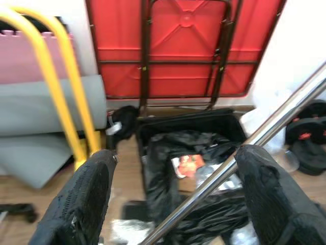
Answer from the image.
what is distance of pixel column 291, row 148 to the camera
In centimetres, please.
112.8 centimetres, roughly.
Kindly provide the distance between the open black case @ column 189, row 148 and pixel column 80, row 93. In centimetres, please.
Roughly 49.9 centimetres in a straight line.
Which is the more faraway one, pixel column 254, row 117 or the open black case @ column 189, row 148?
Pixel column 254, row 117 lies farther out.
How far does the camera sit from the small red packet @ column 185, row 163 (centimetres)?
The camera is 86.9 centimetres from the small red packet @ column 185, row 163.
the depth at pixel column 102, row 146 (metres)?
Somewhere near 1.090 metres.
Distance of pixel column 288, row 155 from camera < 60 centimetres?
nope
